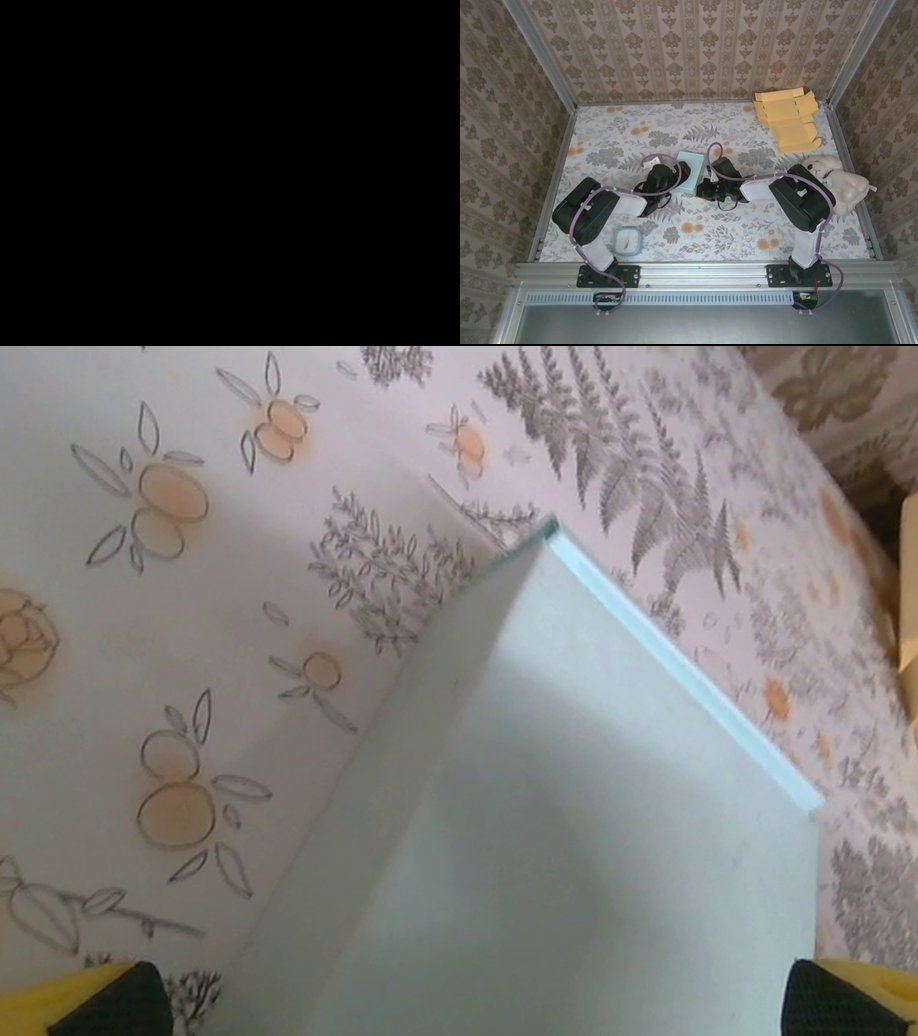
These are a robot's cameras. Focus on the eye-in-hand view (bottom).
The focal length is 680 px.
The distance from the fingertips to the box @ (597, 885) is 0.027 m.
